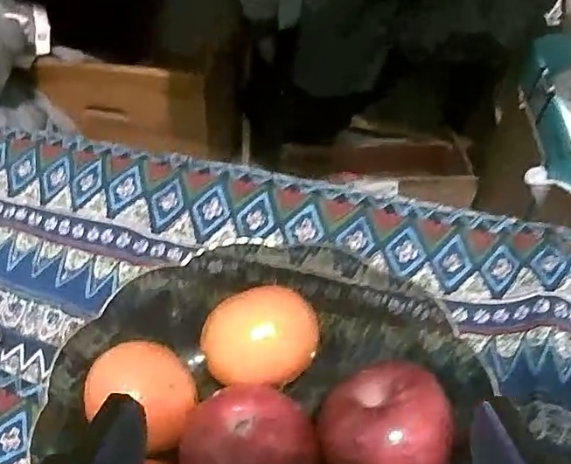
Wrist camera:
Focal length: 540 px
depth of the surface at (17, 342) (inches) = 13
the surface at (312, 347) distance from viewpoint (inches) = 11
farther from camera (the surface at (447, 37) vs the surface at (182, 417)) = surface at (447, 37)
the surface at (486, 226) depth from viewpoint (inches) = 15
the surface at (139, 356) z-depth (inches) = 11
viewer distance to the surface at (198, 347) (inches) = 13
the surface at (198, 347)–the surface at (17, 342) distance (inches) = 5
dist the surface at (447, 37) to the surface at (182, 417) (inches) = 22
